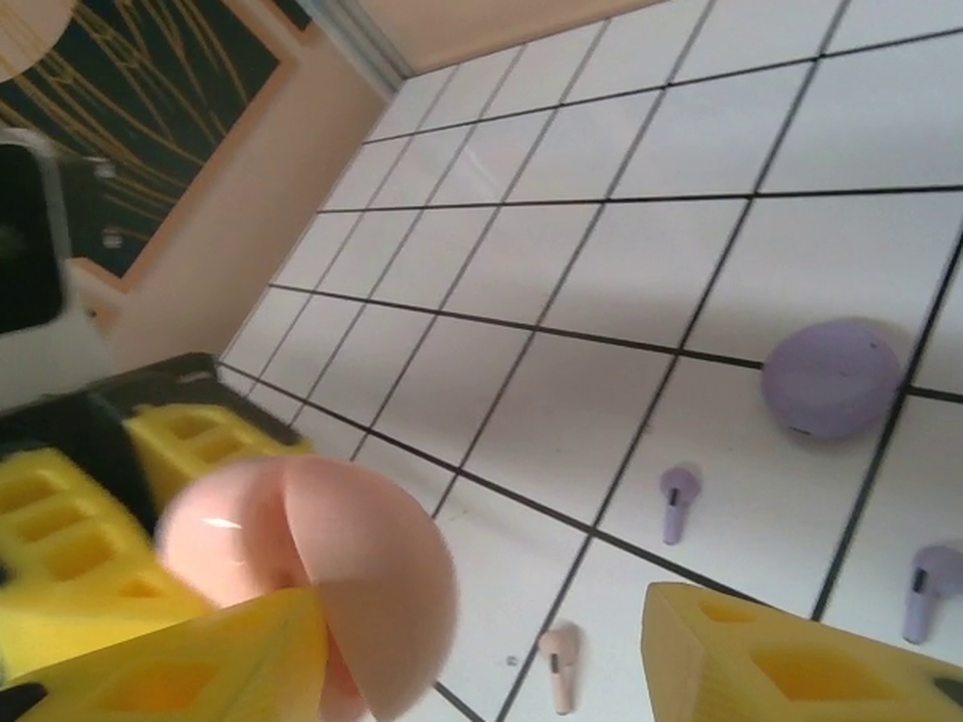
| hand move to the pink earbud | Right by 35 mm, down by 148 mm, forward by 115 mm |
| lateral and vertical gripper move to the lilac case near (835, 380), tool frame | Right by 139 mm, down by 33 mm |
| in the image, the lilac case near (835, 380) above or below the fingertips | Above |
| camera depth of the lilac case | 242 mm |
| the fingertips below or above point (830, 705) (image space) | Above |
